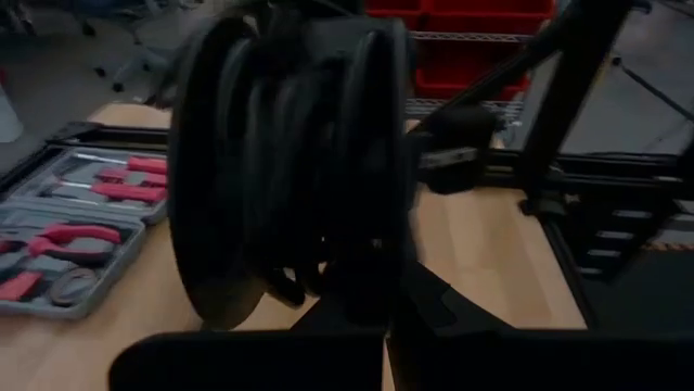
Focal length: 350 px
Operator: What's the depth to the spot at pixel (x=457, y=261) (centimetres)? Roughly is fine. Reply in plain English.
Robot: From the viewpoint of this photo, the spot at pixel (x=457, y=261) is 40cm away.
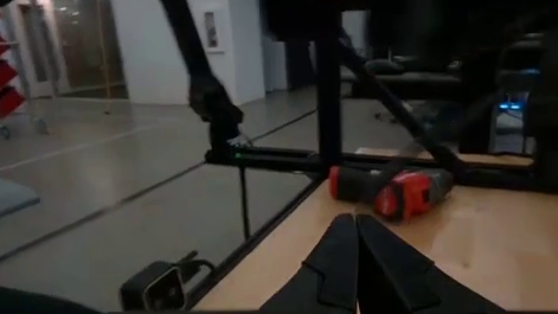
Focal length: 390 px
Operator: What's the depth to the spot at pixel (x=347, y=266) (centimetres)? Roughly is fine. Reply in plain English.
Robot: From the viewpoint of this photo, the spot at pixel (x=347, y=266) is 7cm away.
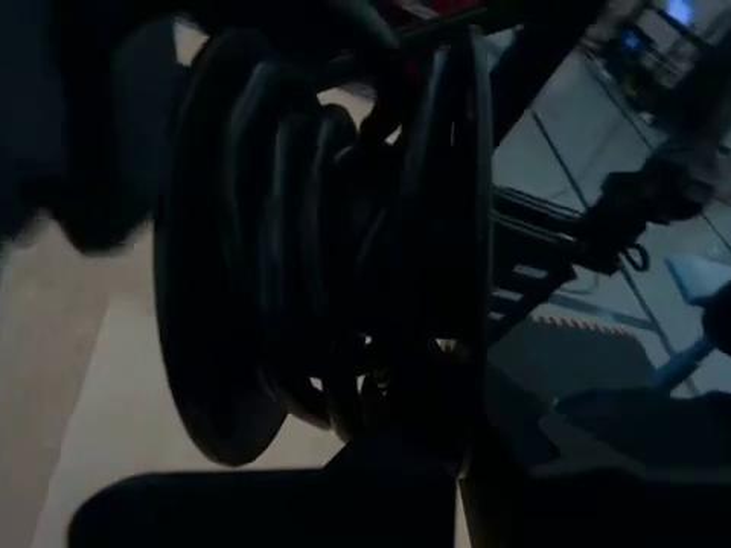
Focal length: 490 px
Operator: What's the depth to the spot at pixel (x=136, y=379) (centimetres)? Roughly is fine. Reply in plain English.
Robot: From the viewpoint of this photo, the spot at pixel (x=136, y=379) is 27cm away.
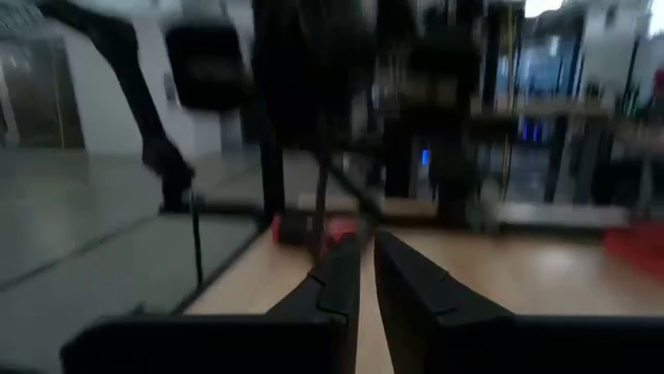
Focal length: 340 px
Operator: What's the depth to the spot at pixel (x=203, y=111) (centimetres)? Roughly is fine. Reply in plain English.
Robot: From the viewpoint of this photo, the spot at pixel (x=203, y=111) is 22cm away.
